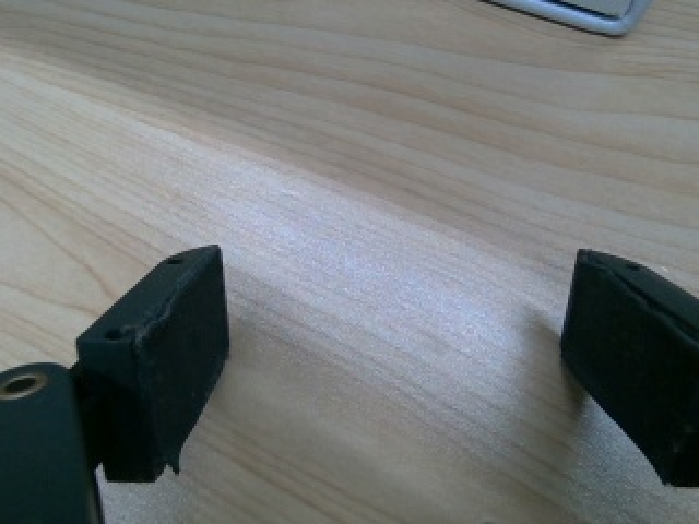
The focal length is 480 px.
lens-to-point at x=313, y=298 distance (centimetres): 11.0
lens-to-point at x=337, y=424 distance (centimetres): 9.7
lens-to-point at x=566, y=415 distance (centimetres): 9.7
